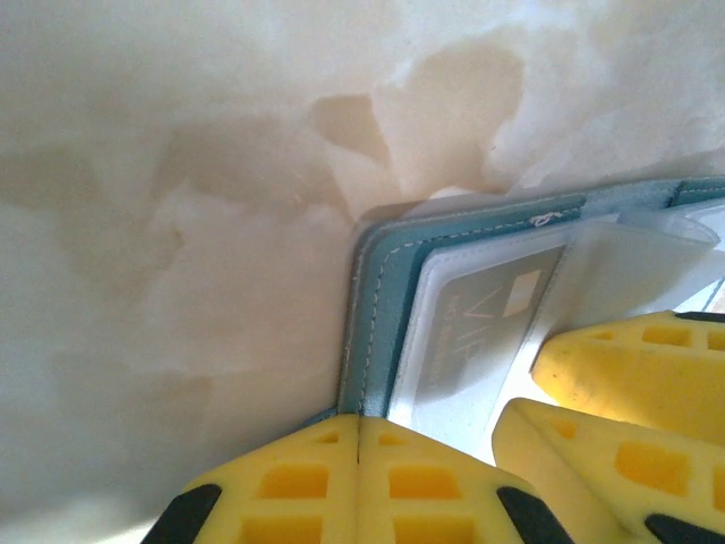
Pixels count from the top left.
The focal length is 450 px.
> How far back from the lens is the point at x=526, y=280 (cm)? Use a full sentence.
The point at x=526, y=280 sits 9.7 centimeters from the camera.
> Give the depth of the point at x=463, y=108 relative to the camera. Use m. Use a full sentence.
The camera is separated from the point at x=463, y=108 by 0.071 meters.
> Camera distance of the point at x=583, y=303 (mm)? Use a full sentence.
Relative to the camera, the point at x=583, y=303 sits at a depth of 119 millimeters.
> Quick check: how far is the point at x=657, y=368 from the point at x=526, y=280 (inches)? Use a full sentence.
The point at x=657, y=368 and the point at x=526, y=280 sit about 1.5 inches from each other.
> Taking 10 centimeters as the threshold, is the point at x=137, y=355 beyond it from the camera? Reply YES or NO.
NO
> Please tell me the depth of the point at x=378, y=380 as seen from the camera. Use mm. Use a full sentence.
The z-distance from the camera to the point at x=378, y=380 is 88 millimeters.
